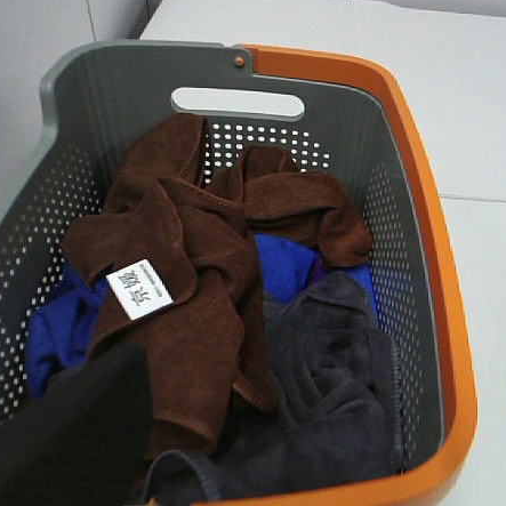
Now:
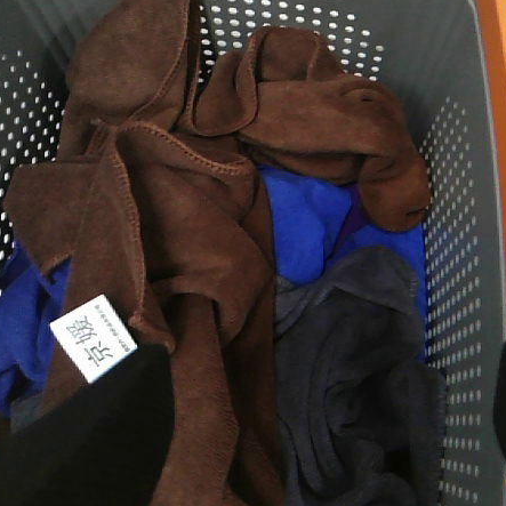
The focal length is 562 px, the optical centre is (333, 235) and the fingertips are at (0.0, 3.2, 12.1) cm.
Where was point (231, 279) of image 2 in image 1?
[234, 257]
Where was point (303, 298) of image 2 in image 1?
[283, 307]
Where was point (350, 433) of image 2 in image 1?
[326, 370]
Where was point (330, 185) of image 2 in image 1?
[299, 245]
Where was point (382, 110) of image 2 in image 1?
[331, 182]
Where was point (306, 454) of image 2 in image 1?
[293, 387]
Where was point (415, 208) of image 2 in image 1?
[361, 249]
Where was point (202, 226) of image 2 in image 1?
[213, 231]
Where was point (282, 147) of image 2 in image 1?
[263, 217]
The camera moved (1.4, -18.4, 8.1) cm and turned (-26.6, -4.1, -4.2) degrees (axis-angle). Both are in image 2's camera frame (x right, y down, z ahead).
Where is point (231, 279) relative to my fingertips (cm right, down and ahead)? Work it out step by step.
Match in image 1: (234, 257)
Lens distortion: small
Without the rotation = (234, 257) rotated by (26.6, 4.1, 4.2) degrees = (277, -25)
Parallax in y = -25 − 279 = -304 px
Pixels from centre = -25 − 235 = -260 px
Depth = (focal length × move down − pixels from centre × move ahead) ÷ parallax = (562 × (-18.4) − (-260) × 8.1) ÷ (-304) = (-10340.8 − (-2106)) ÷ (-304) = -8234.8 ÷ (-304) = 27.1 cm
Right of the camera = (x − centre x) × depth ÷ focal length = (231 − 333) × 27.1 ÷ 562 = -4.9 cm
Down from the camera = (y − centre y) × depth ÷ focal length = (279 − 235) × 27.1 ÷ 562 = 2.1 cm
From the fingertips = (right, down, depth) − fingertips = (-4.9, 2.1, 27.1) − (0.0, 3.2, 12.1) = (-4.9, -1.1, 15.0) cm
Is that point where the fingertips would close? no
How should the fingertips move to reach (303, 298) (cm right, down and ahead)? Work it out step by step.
Match in image 1: (283, 307)
Lens distortion: small
Without the rotation = (283, 307) rotated by (26.6, 4.1, 4.2) degrees = (327, 36)
Parallax in y = 36 − 298 = -262 px
Pixels from centre = 36 − 235 = -199 px
Depth = (focal length × move down − pixels from centre × move ahead) ÷ parallax = (562 × (-18.4) − (-199) × 8.1) ÷ (-262) = (-10340.8 − (-1611.9)) ÷ (-262) = -8728.9 ÷ (-262) = 33.3 cm
Right of the camera = (x − centre x) × depth ÷ focal length = (303 − 333) × 33.3 ÷ 562 = -1.8 cm
Down from the camera = (y − centre y) × depth ÷ focal length = (298 − 235) × 33.3 ÷ 562 = 3.7 cm
From the fingertips = (right, down, depth) − fingertips = (-1.8, 3.7, 33.3) − (0.0, 3.2, 12.1) = (-1.8, 0.5, 21.2) cm
Is that point where the fingertips would close? no
